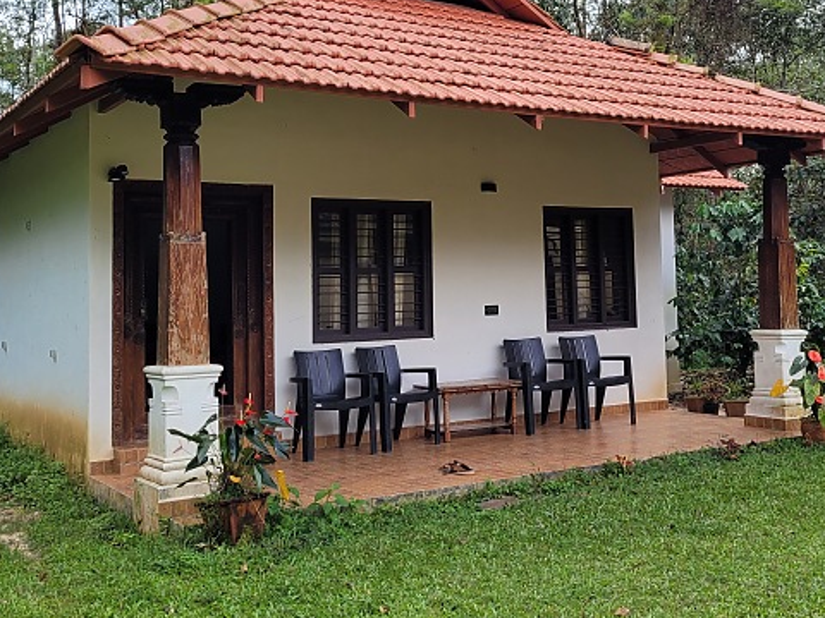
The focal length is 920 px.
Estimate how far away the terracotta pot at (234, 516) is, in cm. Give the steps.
Edges: (201, 519), (268, 519)
True size ≈ 37.0 cm
Size in pixels = 268 - 201 = 67 px
Depth = focal length * true size / size in pixels = 920 * 37.0 / 67 = 508.1 cm
